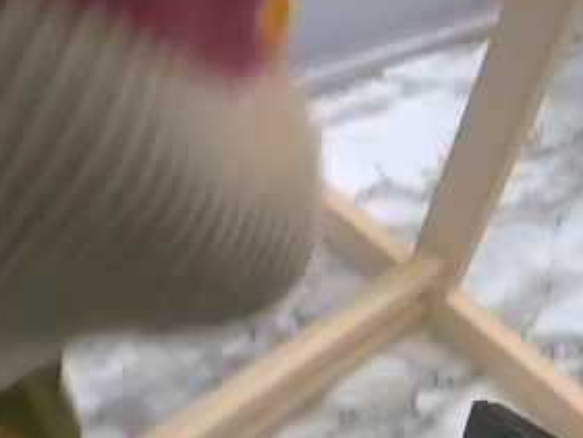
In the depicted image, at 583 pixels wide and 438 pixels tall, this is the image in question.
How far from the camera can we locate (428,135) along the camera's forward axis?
495mm

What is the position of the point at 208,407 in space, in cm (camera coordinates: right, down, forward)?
(-3.0, 6.9, 29.1)

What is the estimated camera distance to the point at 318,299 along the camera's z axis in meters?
0.39

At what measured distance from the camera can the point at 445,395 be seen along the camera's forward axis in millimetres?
363

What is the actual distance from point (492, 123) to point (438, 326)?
11.0 centimetres

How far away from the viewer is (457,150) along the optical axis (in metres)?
0.33

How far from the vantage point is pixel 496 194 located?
33.7cm

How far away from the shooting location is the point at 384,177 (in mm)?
463

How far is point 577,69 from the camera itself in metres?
0.57

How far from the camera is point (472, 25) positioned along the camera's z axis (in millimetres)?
587

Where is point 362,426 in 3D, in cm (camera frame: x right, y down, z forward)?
(3.0, 9.0, 34.5)

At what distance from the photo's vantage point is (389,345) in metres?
0.38

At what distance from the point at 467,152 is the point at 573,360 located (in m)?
0.13

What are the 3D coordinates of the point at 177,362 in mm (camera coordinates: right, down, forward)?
(-51, 64, 357)
